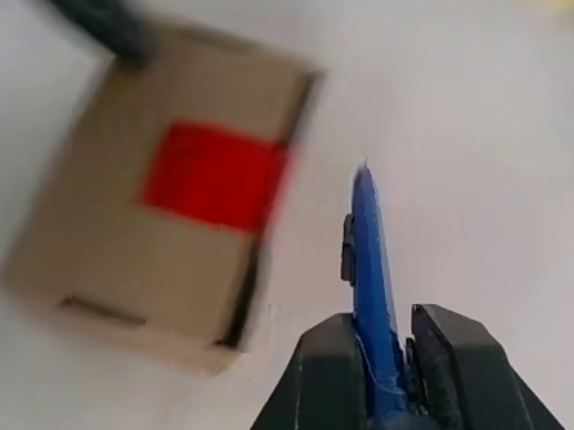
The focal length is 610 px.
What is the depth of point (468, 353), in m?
0.08
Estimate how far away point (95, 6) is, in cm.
24.8
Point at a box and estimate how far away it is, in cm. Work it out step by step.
Pixel: (171, 191)
Endpoints: (62, 152), (266, 220)
Size in the image = sqrt((266 - 62)**2 + (220 - 152)**2) = 215 px
True size ~ 9.0 cm
Distance = focal length * true size / size in the image = 610 * 9.0 / 215 = 25.5 cm
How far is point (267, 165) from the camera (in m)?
0.26
